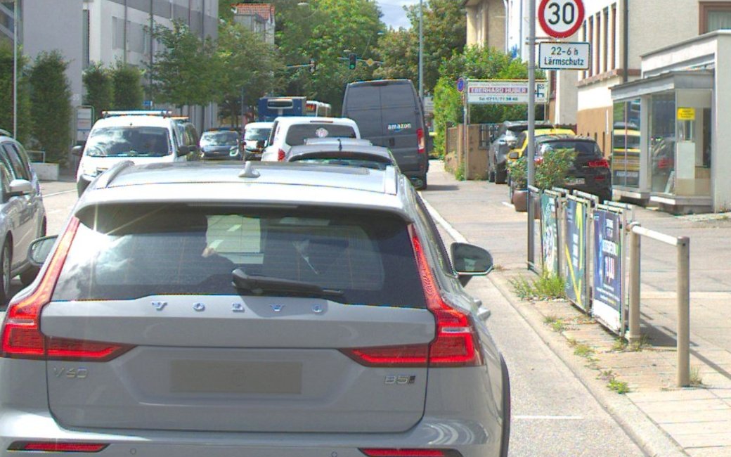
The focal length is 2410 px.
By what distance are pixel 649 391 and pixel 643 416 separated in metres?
1.00

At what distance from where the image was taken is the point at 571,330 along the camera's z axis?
759 inches

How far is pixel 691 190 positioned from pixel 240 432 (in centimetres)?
3459

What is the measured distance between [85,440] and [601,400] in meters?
7.53

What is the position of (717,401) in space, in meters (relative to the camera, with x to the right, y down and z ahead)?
(2.06, 1.01, 14.14)

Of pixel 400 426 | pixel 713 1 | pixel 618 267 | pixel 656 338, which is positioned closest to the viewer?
pixel 400 426

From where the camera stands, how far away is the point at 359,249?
9259 mm

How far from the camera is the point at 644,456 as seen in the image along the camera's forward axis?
12.3 m

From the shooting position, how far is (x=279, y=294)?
9175 millimetres

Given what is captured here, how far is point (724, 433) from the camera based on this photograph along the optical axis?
41.8ft

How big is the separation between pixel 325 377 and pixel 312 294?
5.78 ft

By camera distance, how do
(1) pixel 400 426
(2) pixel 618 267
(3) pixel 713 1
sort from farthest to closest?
(3) pixel 713 1, (2) pixel 618 267, (1) pixel 400 426

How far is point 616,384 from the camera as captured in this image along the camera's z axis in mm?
15283

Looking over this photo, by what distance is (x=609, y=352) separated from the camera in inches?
676

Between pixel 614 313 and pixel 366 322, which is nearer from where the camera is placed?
pixel 366 322

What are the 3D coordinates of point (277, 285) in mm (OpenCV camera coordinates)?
(-336, 218, 9264)

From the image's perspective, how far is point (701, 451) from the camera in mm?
12143

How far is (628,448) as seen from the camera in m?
12.6

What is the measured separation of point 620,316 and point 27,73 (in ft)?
176

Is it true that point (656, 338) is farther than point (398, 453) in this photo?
Yes

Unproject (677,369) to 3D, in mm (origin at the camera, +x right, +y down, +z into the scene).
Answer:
(2072, 931, 16015)

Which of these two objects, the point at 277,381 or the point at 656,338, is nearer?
the point at 277,381

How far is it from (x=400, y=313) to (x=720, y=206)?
34540 mm
